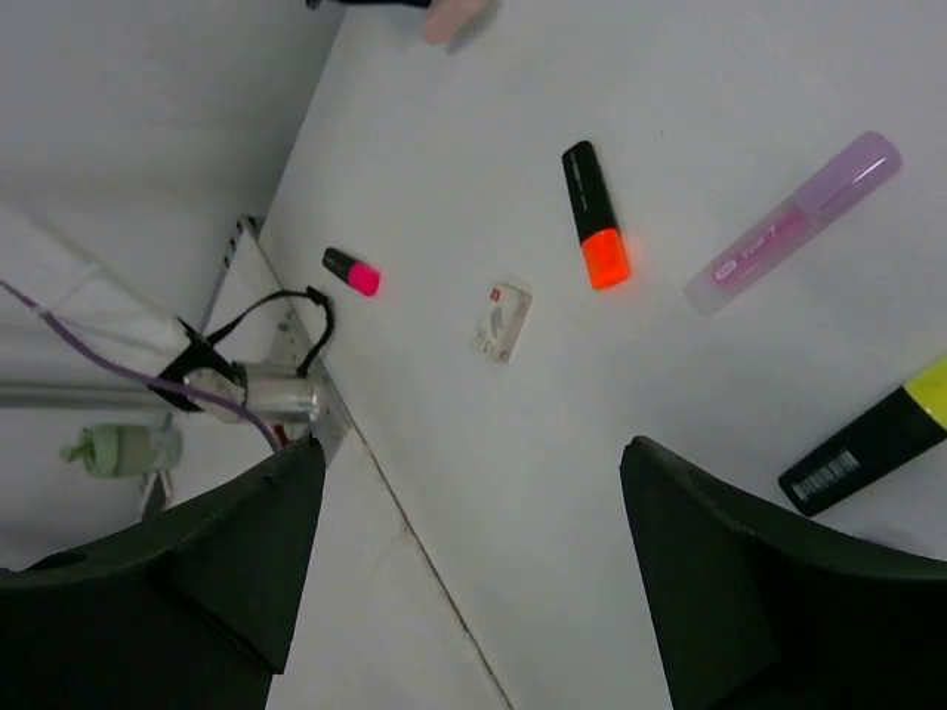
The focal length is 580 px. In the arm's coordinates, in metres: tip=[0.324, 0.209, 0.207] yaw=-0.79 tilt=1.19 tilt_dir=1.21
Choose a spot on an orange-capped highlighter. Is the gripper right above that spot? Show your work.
Orange-capped highlighter: at (600, 237)
Going straight down, the gripper lands at: (776, 445)
Gap right in the picture ≈ -0.092 m
Gap up in the picture ≈ 0.133 m
Picture right, in the arm's axes = (cos(yaw), sin(yaw)) = (cos(-0.79), sin(-0.79)) = (0.704, -0.710)
Picture up, in the arm's axes = (-sin(yaw), cos(yaw)) = (0.710, 0.704)
Move = gap right * picture right + gap up * picture up = -0.092 * (0.704, -0.710) + 0.133 * (0.710, 0.704) = (0.030, 0.159) m
New position = tip + move = (0.324, 0.209) + (0.030, 0.159) = (0.354, 0.368) m
Distance to move = sqrt(0.030^2 + 0.159^2) = 0.162 m
Lined up (within 0.02 m)? 0.162 >= 0.02, so no
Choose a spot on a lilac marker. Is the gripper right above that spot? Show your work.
Lilac marker: at (869, 161)
Going straight down, the gripper lands at: (776, 445)
Gap right in the picture ≈ 0.057 m
Gap up in the picture ≈ 0.132 m
Picture right, in the arm's axes = (cos(yaw), sin(yaw)) = (cos(-0.79), sin(-0.79)) = (0.704, -0.710)
Picture up, in the arm's axes = (-sin(yaw), cos(yaw)) = (0.710, 0.704)
Move = gap right * picture right + gap up * picture up = 0.057 * (0.704, -0.710) + 0.132 * (0.710, 0.704) = (0.134, 0.052) m
New position = tip + move = (0.324, 0.209) + (0.134, 0.052) = (0.458, 0.261) m
Distance to move = sqrt(0.134^2 + 0.052^2) = 0.144 m
Lined up (within 0.02 m)? 0.144 >= 0.02, so no
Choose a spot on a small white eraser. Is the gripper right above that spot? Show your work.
Small white eraser: at (508, 303)
Going straight down, the gripper lands at: (776, 445)
Gap right in the picture ≈ -0.176 m
Gap up in the picture ≈ 0.105 m
Picture right, in the arm's axes = (cos(yaw), sin(yaw)) = (cos(-0.79), sin(-0.79)) = (0.704, -0.710)
Picture up, in the arm's axes = (-sin(yaw), cos(yaw)) = (0.710, 0.704)
Move = gap right * picture right + gap up * picture up = -0.176 * (0.704, -0.710) + 0.105 * (0.710, 0.704) = (-0.049, 0.199) m
New position = tip + move = (0.324, 0.209) + (-0.049, 0.199) = (0.275, 0.408) m
Distance to move = sqrt((-0.049)^2 + 0.199^2) = 0.205 m
Lined up (within 0.02 m)? 0.205 >= 0.02, so no
